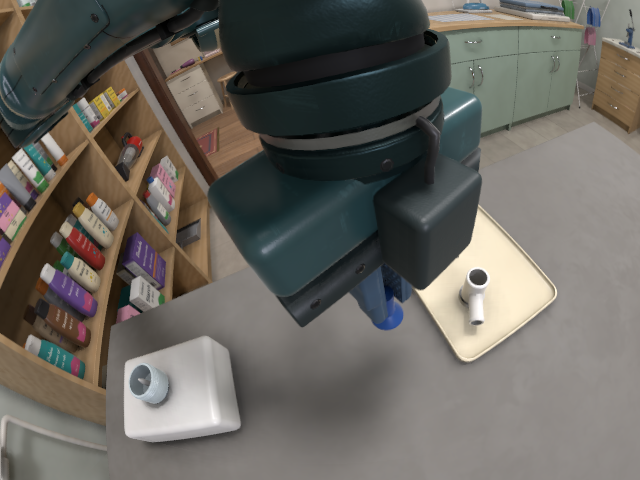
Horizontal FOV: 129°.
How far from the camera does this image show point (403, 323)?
311 millimetres

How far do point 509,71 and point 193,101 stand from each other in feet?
11.724

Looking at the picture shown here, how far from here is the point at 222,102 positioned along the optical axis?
12.457 feet

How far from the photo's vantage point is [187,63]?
291.1 centimetres

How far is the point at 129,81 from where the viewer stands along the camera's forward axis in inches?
48.99

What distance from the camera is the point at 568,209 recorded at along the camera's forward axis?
331mm

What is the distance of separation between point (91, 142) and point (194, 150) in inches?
41.74

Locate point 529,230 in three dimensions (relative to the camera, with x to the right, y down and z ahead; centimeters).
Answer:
(30.2, -1.4, 33.4)

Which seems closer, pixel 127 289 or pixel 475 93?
pixel 127 289

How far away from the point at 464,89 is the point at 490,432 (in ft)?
5.924

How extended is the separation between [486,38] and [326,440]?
196.8cm

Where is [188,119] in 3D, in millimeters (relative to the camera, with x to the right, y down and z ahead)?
(-1805, -1654, 3392)

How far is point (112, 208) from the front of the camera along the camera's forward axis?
0.978 m

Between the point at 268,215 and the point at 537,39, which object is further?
the point at 537,39

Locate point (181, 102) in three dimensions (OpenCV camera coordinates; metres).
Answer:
(-1.847, -1.834, 3.193)

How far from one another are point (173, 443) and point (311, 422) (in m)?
0.192

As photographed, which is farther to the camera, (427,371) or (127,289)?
(127,289)

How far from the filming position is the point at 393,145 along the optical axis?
0.223 feet

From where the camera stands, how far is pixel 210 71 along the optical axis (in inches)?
133.77

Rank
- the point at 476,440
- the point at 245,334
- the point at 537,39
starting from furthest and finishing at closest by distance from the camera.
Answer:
1. the point at 537,39
2. the point at 245,334
3. the point at 476,440

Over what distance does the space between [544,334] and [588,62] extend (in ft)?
12.547

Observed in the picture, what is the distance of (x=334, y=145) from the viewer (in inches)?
2.67

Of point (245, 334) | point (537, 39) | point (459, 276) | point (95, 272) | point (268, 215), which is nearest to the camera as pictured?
point (268, 215)
